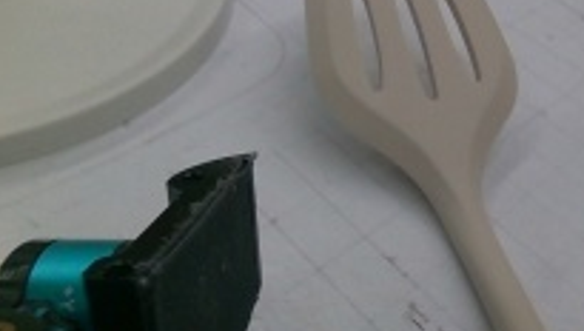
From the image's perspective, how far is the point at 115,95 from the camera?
234mm

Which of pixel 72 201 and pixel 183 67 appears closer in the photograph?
pixel 72 201

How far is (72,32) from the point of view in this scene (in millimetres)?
257

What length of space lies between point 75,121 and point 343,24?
0.321ft

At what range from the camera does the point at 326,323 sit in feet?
0.601

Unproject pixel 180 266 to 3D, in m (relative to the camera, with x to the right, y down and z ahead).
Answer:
(-0.013, 0.012, 0.078)

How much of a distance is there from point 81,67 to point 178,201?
6.65 inches

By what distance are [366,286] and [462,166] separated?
2.08 inches

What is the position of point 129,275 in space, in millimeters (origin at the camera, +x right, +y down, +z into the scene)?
(-17, 12, 72)

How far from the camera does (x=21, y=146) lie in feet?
0.735

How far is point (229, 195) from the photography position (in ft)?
0.311

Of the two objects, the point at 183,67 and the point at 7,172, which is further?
the point at 183,67

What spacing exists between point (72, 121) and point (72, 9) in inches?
2.47

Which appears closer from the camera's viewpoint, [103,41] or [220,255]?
[220,255]

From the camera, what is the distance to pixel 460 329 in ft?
0.592

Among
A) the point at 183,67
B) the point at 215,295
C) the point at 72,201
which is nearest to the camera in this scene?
the point at 215,295

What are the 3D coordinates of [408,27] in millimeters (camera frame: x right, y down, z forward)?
(52, -61, 270)

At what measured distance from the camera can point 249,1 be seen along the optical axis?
0.292m

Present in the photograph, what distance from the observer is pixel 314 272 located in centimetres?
19.5

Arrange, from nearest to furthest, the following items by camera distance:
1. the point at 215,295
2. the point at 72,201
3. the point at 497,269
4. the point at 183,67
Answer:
the point at 215,295 → the point at 497,269 → the point at 72,201 → the point at 183,67

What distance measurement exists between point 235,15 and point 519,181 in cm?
14.6

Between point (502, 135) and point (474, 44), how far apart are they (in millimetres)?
38

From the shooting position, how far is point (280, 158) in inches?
8.95
